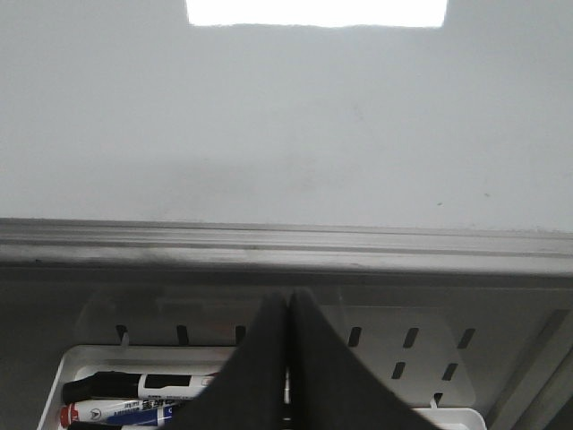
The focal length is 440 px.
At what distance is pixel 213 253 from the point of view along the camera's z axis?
0.186m

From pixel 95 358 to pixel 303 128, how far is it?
22.7cm

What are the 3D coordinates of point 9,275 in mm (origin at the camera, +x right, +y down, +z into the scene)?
(-120, 30, 189)

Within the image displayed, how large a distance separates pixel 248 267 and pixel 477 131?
118 millimetres

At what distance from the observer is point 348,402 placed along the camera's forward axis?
67 millimetres

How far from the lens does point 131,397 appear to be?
0.289 meters

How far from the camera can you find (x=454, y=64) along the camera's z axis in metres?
0.198

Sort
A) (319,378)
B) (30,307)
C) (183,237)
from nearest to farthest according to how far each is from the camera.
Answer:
(319,378)
(183,237)
(30,307)

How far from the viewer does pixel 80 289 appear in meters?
0.262

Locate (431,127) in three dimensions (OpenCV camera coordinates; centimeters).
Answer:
(6.3, -3.5, 19.6)

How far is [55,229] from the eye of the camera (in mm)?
186

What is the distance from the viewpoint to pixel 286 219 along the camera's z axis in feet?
0.633

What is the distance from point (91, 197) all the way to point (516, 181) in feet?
0.617

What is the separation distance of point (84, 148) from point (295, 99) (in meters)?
0.096

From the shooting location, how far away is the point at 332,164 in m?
0.196

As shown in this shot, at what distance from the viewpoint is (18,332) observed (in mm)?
295

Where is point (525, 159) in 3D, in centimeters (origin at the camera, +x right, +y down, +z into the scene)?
(10.4, -2.1, 19.5)

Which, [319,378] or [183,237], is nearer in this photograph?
[319,378]

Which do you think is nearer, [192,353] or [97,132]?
[97,132]

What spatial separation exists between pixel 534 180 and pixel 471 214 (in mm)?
32

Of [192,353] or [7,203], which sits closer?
[7,203]

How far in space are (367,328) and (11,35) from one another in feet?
0.839

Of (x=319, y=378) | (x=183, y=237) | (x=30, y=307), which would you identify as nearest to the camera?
(x=319, y=378)
